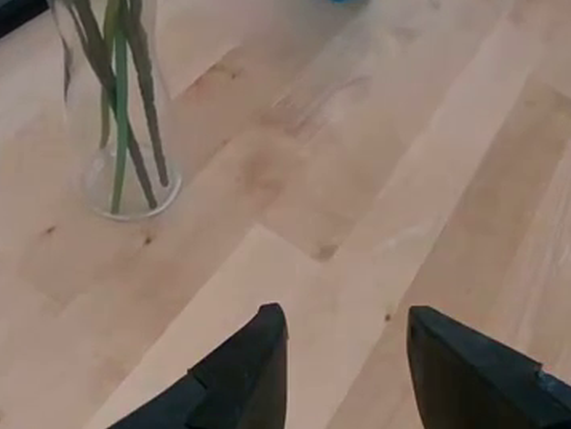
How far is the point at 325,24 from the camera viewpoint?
0.407m

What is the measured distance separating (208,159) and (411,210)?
13.1cm

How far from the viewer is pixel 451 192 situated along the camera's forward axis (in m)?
0.340

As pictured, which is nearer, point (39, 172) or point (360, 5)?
point (39, 172)

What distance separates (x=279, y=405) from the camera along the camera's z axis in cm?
8.8

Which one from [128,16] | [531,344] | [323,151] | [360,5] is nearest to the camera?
[128,16]

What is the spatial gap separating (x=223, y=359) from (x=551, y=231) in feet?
1.046

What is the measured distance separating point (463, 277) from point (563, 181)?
0.123 metres

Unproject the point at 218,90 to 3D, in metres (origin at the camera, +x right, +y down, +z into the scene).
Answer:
(-0.045, -0.082, 0.353)

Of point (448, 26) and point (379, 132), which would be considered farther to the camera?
point (448, 26)

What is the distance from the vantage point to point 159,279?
276 millimetres

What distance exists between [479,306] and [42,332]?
9.34 inches

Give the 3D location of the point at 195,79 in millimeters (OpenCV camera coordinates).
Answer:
(-60, -90, 355)

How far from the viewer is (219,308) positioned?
0.273m

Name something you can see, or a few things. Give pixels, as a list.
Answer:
- clear vase (112, 100)

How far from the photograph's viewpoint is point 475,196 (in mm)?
343

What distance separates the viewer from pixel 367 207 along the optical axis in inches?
12.73

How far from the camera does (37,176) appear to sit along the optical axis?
29.7cm
